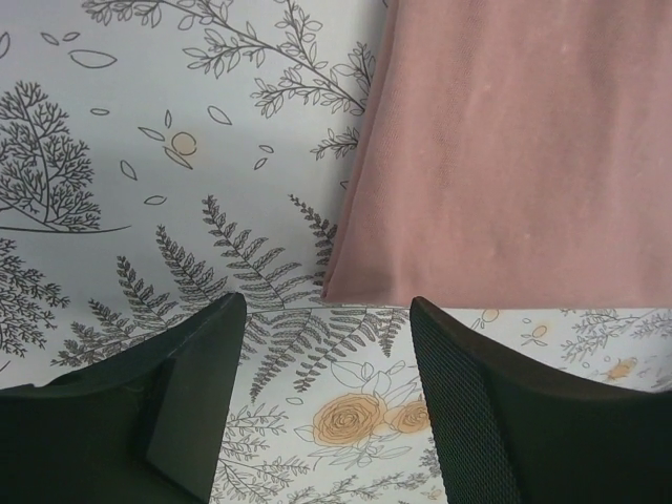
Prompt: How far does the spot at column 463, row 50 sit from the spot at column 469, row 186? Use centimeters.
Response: About 4.7 centimeters

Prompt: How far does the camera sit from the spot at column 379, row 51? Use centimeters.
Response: About 12.7 centimeters

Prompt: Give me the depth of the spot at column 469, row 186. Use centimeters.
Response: About 15.3 centimeters

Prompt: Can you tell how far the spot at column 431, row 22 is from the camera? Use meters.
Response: About 0.121 meters

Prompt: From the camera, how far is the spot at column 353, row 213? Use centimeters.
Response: About 14.5 centimeters

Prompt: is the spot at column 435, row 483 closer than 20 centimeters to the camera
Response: Nope

